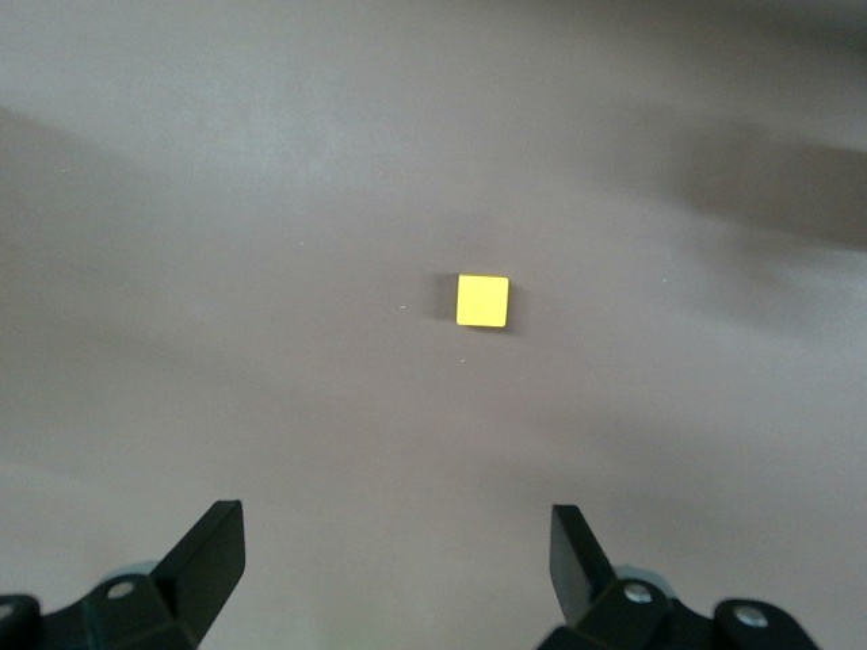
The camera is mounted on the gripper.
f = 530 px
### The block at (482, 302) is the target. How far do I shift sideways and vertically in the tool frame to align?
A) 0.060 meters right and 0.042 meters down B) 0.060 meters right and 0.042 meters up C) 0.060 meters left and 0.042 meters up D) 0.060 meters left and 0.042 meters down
B

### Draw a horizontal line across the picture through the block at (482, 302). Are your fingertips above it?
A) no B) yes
A

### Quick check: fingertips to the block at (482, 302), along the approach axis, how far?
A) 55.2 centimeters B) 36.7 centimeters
B

